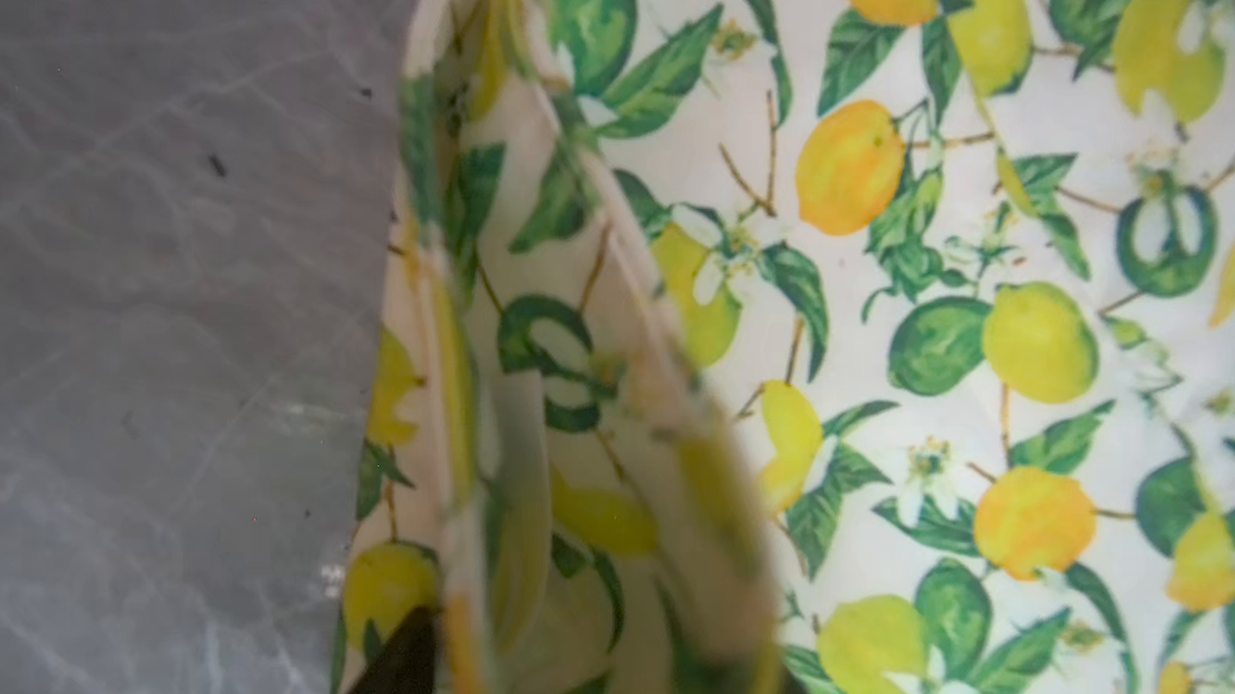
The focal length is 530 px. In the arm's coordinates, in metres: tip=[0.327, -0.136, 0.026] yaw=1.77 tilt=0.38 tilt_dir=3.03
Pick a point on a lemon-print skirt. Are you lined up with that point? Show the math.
Lemon-print skirt: at (865, 350)
Spot straight below the gripper: (575, 598)
Gap right in the picture ~ 0.057 m
Gap up in the picture ~ 0.047 m
Picture right, in the arm's axes = (cos(yaw), sin(yaw)) = (cos(1.77), sin(1.77)) = (-0.198, 0.980)
Picture up, in the arm's axes = (-sin(yaw), cos(yaw)) = (-0.980, -0.198)
Move = gap right * picture right + gap up * picture up = 0.057 * (-0.198, 0.980) + 0.047 * (-0.980, -0.198) = (-0.057, 0.047) m
Goal = tip + move = (0.327, -0.136) + (-0.057, 0.047) = (0.270, -0.089) m
Distance to move = sqrt((-0.057)**2 + 0.047**2) = 0.074 m
Lined up (within 0.02 m)? 0.074 >= 0.02, so no
